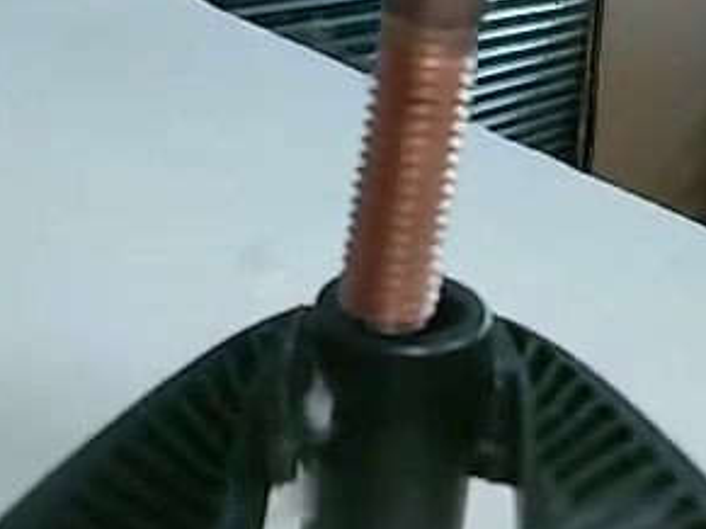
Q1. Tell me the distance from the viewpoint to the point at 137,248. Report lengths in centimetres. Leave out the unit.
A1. 43.7

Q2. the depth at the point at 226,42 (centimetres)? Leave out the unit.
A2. 66.2

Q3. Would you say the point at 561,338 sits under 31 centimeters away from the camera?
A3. nope

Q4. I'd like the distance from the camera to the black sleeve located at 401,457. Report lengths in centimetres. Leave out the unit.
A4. 12.3

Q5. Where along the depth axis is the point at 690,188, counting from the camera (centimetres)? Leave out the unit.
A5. 134.1

